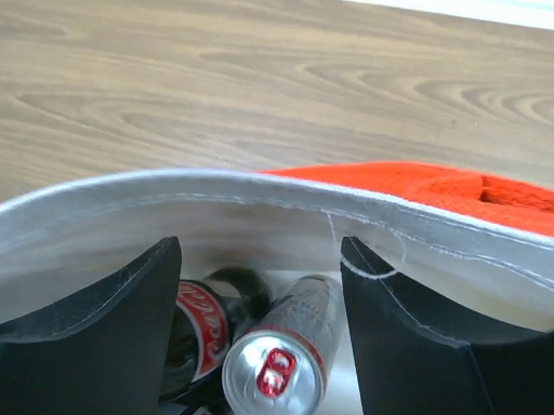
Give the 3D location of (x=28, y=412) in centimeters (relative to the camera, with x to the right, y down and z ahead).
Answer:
(-3.6, 2.9, 6.1)

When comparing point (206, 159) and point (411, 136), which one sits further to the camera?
point (206, 159)

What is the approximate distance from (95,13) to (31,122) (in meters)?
0.125

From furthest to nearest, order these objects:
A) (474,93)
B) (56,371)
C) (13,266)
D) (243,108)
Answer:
(243,108) > (474,93) > (13,266) > (56,371)

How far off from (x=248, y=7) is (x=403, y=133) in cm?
17.8

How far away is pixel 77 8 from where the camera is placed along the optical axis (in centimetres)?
41.2

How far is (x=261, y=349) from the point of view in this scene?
0.201m

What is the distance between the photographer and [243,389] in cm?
20.1

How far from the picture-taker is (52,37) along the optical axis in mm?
416

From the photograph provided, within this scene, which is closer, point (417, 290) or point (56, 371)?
point (56, 371)

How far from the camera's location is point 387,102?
341mm

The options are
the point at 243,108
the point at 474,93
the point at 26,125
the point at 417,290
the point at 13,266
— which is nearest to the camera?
the point at 417,290

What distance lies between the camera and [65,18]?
41.4cm

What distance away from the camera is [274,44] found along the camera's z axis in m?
0.365

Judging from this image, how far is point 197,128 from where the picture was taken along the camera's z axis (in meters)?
0.375

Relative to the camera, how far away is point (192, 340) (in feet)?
0.678

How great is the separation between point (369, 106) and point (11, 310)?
0.279m

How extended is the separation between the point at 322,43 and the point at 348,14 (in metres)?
0.033

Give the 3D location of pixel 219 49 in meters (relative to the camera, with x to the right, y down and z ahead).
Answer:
(-0.052, -0.143, 0.376)

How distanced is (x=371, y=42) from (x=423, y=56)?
1.72 inches

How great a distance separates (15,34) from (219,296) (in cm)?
37.3

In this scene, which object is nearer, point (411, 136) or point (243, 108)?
point (411, 136)

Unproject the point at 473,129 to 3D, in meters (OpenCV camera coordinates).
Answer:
(0.152, -0.061, 0.325)
